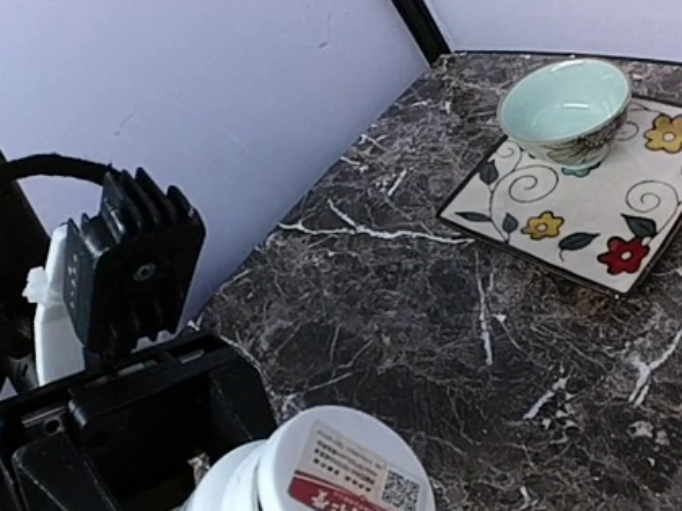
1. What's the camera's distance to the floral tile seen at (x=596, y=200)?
42.2 cm
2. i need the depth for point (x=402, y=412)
40.1 cm
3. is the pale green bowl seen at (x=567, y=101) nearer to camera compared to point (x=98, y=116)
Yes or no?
Yes
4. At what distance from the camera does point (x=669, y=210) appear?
36.7 cm
